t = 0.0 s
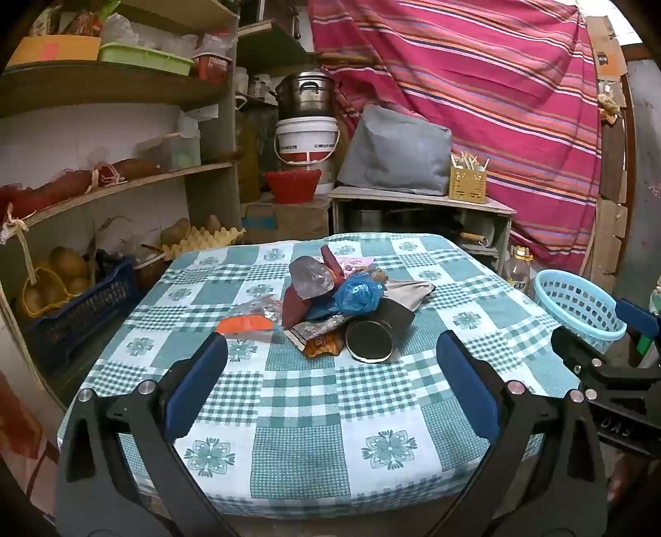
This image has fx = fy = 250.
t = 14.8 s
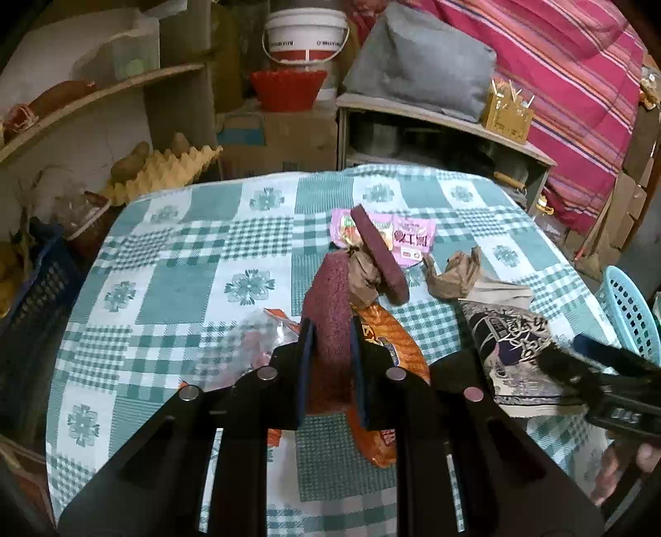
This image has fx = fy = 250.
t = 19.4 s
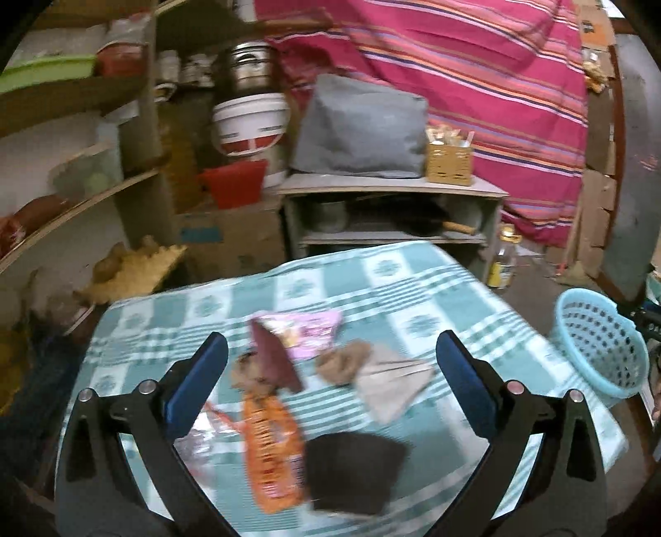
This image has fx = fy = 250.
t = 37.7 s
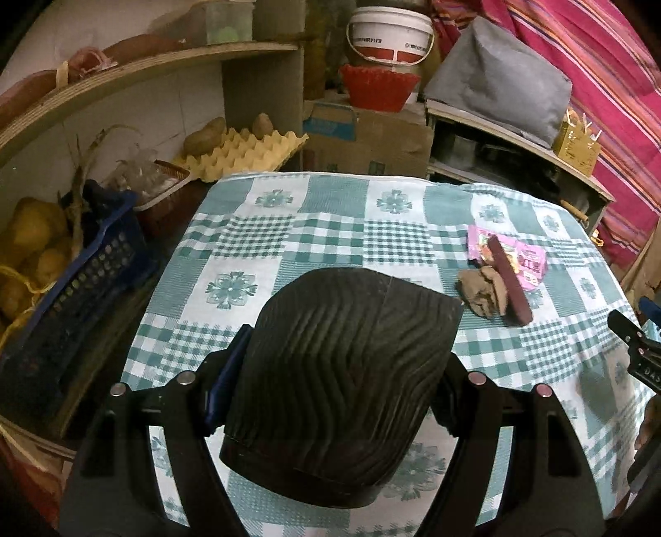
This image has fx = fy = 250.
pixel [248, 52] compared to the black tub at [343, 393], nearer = the black tub at [343, 393]
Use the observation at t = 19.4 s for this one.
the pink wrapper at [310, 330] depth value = 322 mm
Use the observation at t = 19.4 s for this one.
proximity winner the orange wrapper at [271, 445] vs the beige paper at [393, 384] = the orange wrapper
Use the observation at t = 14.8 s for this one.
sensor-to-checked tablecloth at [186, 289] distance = 224 mm
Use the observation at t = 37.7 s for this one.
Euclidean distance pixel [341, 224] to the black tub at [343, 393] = 237 mm
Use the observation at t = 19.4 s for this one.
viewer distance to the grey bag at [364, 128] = 737 mm
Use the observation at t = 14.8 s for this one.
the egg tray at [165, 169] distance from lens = 526 mm
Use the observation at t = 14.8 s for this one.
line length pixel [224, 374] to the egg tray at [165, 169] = 593 mm
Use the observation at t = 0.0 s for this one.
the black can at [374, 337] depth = 264 mm
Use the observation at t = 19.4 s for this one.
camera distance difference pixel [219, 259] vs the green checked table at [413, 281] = 345 mm
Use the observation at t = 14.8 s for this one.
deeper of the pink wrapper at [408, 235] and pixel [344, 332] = the pink wrapper at [408, 235]
